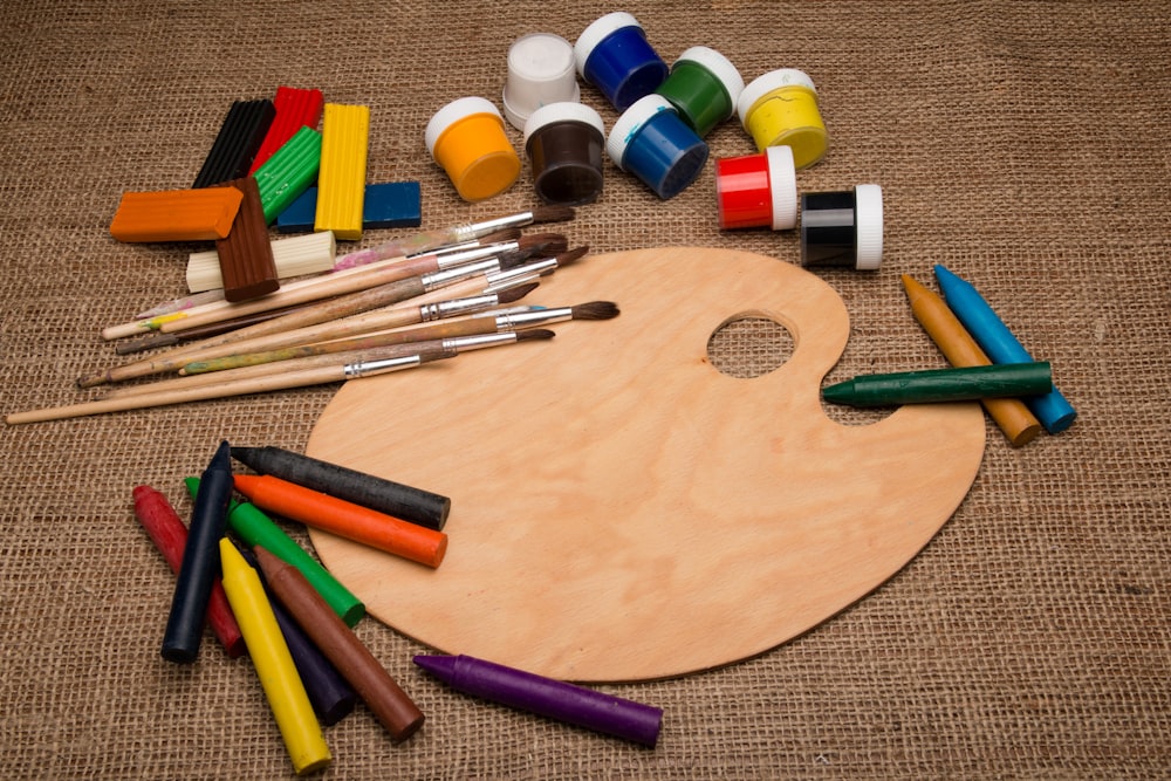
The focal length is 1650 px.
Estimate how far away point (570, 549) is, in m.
0.617
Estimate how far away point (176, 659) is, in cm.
59.5
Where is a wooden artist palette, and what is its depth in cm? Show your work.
Location: (644, 477)
Endpoints: (312, 533), (981, 439)
Apparent size = sqrt((981 - 312)**2 + (533 - 439)**2) = 676 px
Physical size ~ 25.9 cm
Distance = focal length * physical size / apparent size = 1650 * 25.9 / 676 = 63.2 cm
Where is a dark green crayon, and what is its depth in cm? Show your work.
Location: (943, 385)
Endpoints: (821, 392), (1050, 376)
Apparent size = sqrt((1050 - 821)**2 + (392 - 376)**2) = 230 px
Physical size ~ 8.9 cm
Distance = focal length * physical size / apparent size = 1650 * 8.9 / 230 = 63.8 cm
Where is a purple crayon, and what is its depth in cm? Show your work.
Location: (548, 697)
Endpoints: (415, 659), (658, 730)
Apparent size = sqrt((658 - 415)**2 + (730 - 659)**2) = 253 px
Physical size ~ 9.0 cm
Distance = focal length * physical size / apparent size = 1650 * 9.0 / 253 = 58.7 cm
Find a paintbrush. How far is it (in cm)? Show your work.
Location: (334, 356)
Endpoints: (105, 395), (552, 331)
Apparent size = sqrt((552 - 105)**2 + (395 - 331)**2) = 452 px
Physical size ~ 18.1 cm
Distance = focal length * physical size / apparent size = 1650 * 18.1 / 452 = 66.1 cm
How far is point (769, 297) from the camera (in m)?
0.679
